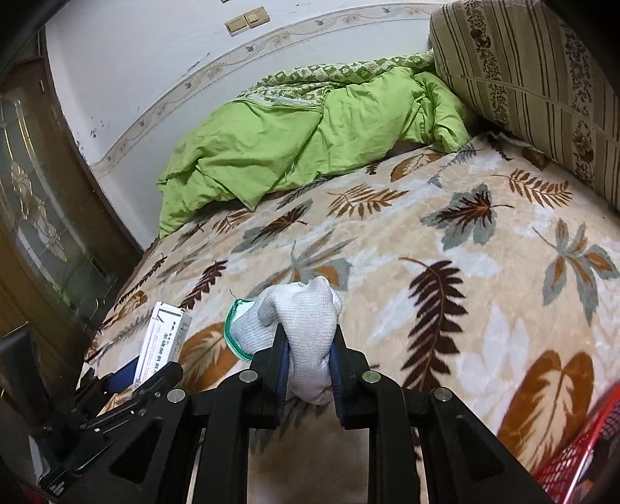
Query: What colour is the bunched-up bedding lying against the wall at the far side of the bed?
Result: It is mostly bright green.
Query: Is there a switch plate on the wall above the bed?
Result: Yes, near the top.
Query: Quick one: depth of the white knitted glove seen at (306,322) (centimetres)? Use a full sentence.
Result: Looking through the camera, the white knitted glove seen at (306,322) is about 10.8 centimeters away.
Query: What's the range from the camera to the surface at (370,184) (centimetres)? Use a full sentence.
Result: Looking through the camera, the surface at (370,184) is about 46.7 centimeters away.
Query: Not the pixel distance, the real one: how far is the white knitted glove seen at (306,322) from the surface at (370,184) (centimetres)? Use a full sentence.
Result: distance from the white knitted glove seen at (306,322) to the surface at (370,184) is roughly 43.3 centimeters
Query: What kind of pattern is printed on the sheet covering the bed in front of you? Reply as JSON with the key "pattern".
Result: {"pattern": "leaves"}
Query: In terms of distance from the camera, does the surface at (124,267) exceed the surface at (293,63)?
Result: yes
